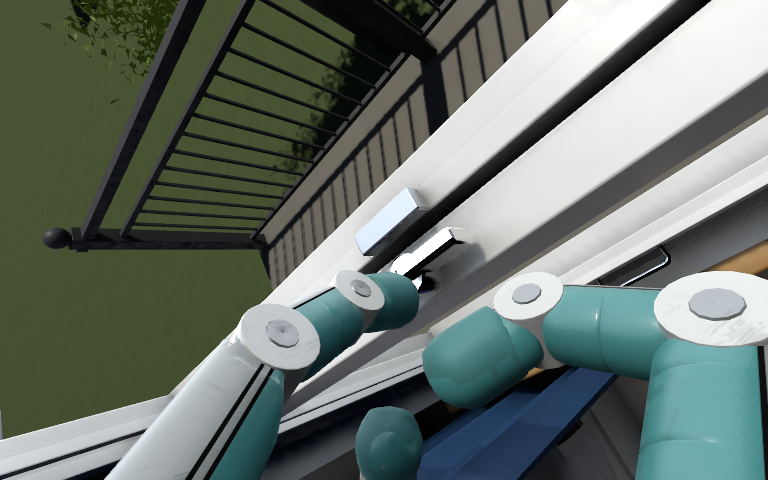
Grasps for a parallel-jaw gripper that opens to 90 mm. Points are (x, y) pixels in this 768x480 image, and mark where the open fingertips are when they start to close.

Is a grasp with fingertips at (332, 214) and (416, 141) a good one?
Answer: No

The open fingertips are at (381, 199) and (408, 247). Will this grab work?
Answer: Yes

